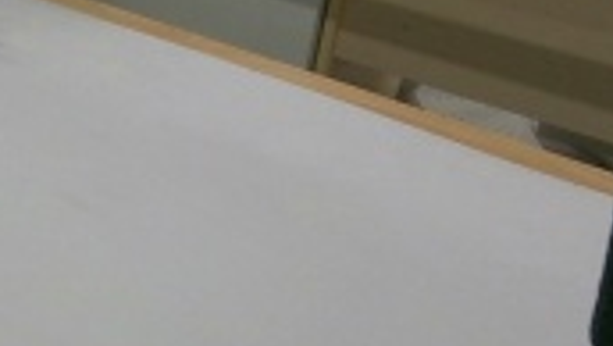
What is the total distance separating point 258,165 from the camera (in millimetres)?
386

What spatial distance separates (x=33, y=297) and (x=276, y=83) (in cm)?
27.5

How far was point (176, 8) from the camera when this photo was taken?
5.640 feet

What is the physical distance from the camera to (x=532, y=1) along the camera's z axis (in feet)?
4.752

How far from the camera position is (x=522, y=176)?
0.443 meters

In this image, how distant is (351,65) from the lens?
167.6 centimetres

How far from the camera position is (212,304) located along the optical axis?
0.275 meters

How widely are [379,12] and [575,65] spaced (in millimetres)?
365

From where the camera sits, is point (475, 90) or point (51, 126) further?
point (475, 90)

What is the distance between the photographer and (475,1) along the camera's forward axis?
1.487 metres

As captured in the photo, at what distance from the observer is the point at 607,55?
142.9 centimetres

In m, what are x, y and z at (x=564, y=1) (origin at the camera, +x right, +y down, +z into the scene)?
(0.434, -0.296, 1.427)

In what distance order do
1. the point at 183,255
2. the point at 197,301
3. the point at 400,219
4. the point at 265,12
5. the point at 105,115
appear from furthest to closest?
the point at 265,12 > the point at 105,115 > the point at 400,219 > the point at 183,255 > the point at 197,301

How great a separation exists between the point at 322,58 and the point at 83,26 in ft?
3.694

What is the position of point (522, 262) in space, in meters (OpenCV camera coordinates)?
(0.089, 0.038, 0.354)

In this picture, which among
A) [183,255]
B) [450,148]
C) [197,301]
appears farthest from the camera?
[450,148]

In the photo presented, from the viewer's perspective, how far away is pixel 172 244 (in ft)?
0.997

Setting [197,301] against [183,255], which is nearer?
[197,301]

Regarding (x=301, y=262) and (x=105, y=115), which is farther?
(x=105, y=115)

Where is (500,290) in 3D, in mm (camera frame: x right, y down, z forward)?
(75, 46, 329)

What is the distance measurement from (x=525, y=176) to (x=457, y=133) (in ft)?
0.345

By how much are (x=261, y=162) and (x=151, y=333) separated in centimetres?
15.1

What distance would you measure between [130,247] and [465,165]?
0.212 m
